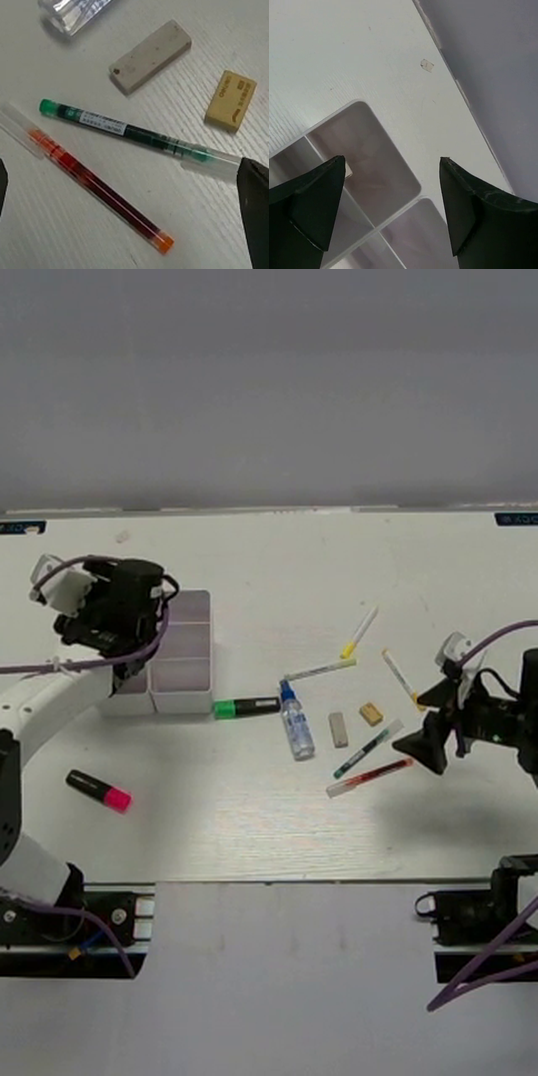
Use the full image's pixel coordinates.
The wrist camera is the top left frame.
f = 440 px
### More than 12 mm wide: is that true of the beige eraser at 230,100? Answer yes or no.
Yes

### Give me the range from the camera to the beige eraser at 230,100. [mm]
267 mm, roughly.

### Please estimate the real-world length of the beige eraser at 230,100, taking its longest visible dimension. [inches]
Approximately 1.4 in.

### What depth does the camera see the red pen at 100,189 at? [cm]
Maybe 26.6 cm.

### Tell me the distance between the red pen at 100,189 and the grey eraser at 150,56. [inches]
It's about 3.6 in.

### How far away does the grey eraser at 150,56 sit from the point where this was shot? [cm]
Approximately 28.3 cm.

